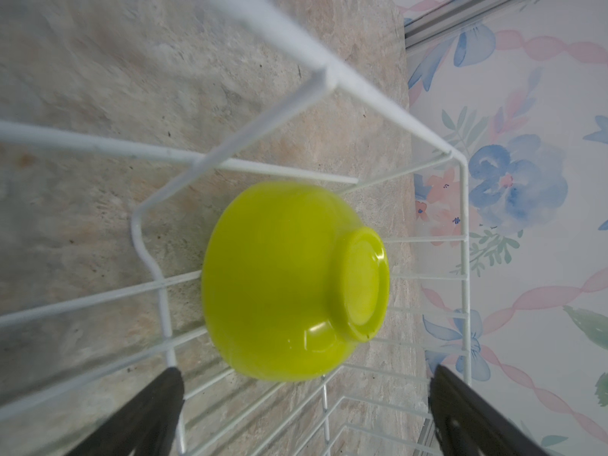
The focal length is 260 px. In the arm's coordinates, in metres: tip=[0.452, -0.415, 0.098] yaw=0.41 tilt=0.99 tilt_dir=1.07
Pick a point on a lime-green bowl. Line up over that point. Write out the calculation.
Lime-green bowl: at (291, 284)
Spot straight below the gripper: (196, 338)
Gap right in the picture: about 0.001 m
Gap up in the picture: about 0.033 m
Picture right, in the arm's axes = (cos(yaw), sin(yaw)) = (cos(0.41), sin(0.41)) = (0.917, 0.399)
Picture up, in the arm's axes = (-sin(yaw), cos(yaw)) = (-0.399, 0.917)
Move = gap right * picture right + gap up * picture up = 0.001 * (0.917, 0.399) + 0.033 * (-0.399, 0.917) = (-0.012, 0.031) m
Target = tip + move = (0.452, -0.415) + (-0.012, 0.031) = (0.440, -0.384) m
Distance to move = sqrt((-0.012)^2 + 0.031^2) = 0.033 m
Lined up before moving (within 0.02 m)? 0.033 >= 0.02, so no
